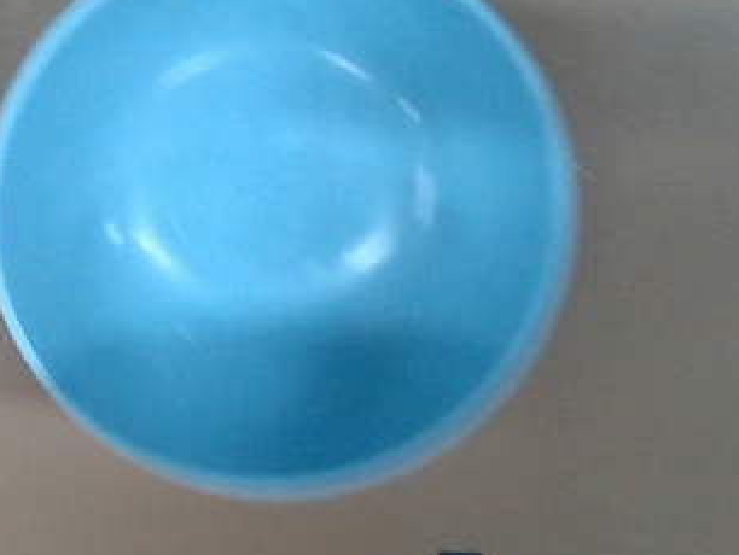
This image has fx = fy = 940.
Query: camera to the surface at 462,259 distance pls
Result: Somewhere near 256 millimetres.
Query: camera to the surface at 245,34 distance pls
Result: Somewhere near 240 millimetres.
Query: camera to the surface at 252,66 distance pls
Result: Somewhere near 247 millimetres.
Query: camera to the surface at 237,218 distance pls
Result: Somewhere near 260 millimetres.
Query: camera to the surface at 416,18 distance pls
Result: Somewhere near 229 millimetres.
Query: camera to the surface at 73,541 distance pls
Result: Somewhere near 288 millimetres.
